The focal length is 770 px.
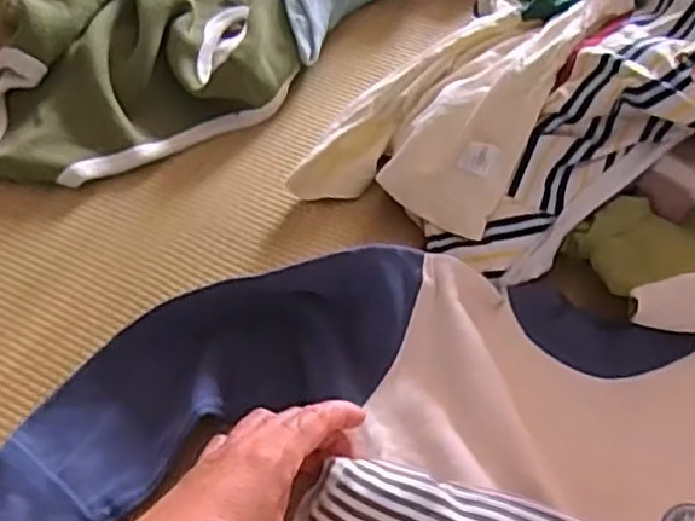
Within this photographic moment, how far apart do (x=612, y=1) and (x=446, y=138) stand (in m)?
0.169

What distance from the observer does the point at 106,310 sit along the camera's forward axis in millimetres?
547

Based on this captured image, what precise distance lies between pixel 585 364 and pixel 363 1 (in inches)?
16.42

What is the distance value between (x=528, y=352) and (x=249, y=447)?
21.0 cm

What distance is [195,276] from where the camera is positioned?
56.8cm

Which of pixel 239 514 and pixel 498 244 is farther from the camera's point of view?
pixel 498 244

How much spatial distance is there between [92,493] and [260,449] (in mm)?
126

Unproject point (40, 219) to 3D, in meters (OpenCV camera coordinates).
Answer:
(-0.231, -0.031, 0.589)

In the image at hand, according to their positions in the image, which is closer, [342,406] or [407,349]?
[342,406]

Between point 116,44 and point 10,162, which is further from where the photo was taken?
point 116,44

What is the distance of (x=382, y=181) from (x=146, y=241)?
0.596ft

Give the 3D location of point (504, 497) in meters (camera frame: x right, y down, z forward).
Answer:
(0.090, 0.136, 0.445)

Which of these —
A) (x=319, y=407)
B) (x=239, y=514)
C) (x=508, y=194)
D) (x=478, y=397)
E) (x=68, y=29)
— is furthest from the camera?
(x=68, y=29)

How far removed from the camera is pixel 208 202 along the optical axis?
60.3 cm

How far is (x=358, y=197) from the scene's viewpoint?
0.599m

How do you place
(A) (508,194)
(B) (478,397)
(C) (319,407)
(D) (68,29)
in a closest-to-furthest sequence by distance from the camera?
(C) (319,407) → (B) (478,397) → (A) (508,194) → (D) (68,29)

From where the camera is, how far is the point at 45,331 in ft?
1.764

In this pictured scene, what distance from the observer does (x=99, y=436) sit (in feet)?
1.600

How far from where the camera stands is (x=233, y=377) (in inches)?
19.45

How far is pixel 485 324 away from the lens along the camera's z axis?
1.736ft

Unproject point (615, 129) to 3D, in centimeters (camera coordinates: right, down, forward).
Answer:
(19.1, -9.3, 53.9)

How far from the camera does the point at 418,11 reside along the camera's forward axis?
75.1 cm
